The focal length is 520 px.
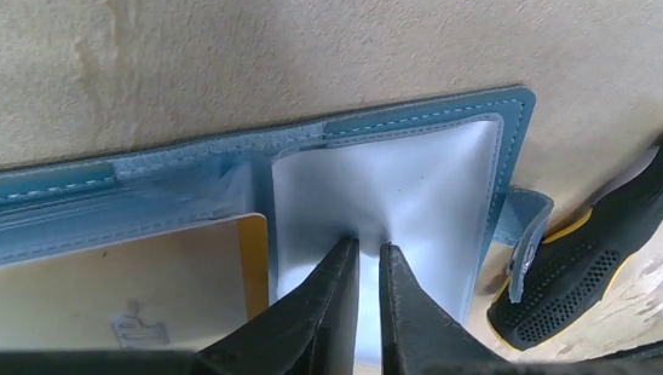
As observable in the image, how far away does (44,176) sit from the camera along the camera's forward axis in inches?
4.09

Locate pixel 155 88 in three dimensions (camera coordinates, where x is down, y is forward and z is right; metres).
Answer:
(-0.018, 0.100, -0.032)

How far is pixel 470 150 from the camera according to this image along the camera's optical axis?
137mm

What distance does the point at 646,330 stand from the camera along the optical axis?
1.172 ft

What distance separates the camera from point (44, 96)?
9.5 cm

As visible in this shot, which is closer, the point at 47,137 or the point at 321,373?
the point at 321,373

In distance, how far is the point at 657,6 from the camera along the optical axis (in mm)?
125

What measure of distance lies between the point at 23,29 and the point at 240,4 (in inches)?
1.31

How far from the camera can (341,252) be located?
13.2cm

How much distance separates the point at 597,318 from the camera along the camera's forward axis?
29.4cm

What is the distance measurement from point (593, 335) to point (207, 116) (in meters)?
0.303

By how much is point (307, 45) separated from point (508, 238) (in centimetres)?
10.2

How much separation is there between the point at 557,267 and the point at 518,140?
6.2cm

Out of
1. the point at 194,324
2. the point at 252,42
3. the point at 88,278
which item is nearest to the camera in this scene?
the point at 252,42

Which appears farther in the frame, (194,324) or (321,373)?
(194,324)

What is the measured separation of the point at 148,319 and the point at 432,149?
0.083 metres

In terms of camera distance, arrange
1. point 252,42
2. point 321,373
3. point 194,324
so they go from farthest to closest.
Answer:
1. point 194,324
2. point 252,42
3. point 321,373

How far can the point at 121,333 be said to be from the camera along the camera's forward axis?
136mm

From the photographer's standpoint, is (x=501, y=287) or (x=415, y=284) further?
(x=501, y=287)

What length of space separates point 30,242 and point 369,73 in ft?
0.248

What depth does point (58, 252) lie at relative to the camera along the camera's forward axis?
0.113 metres

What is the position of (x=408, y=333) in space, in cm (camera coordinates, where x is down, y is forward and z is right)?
(2.3, 8.3, 1.2)

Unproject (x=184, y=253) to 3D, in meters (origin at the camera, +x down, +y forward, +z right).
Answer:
(0.015, 0.125, -0.033)
